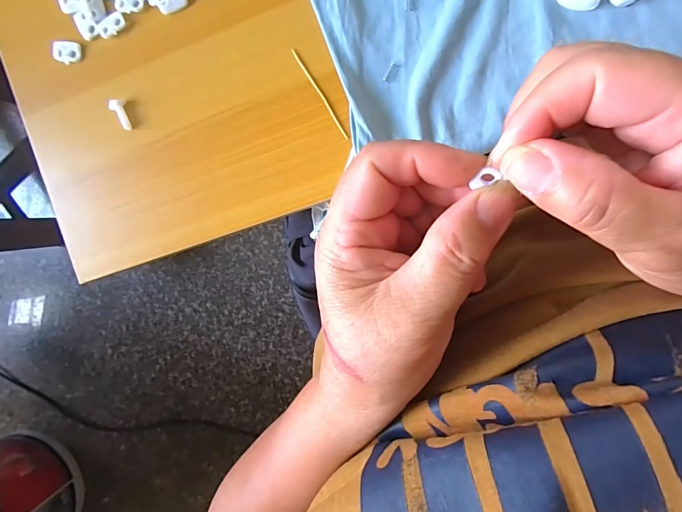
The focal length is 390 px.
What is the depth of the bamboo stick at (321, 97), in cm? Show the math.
Endpoints: (292, 48), (349, 139)
Physical span ≈ 6.3 cm
Span in pixels = √((349 - 292)² + (139 - 48)²) = 107 px
Distance = focal length · physical span / span in pixels = 390 · 6.3 / 107 = 23.0 cm
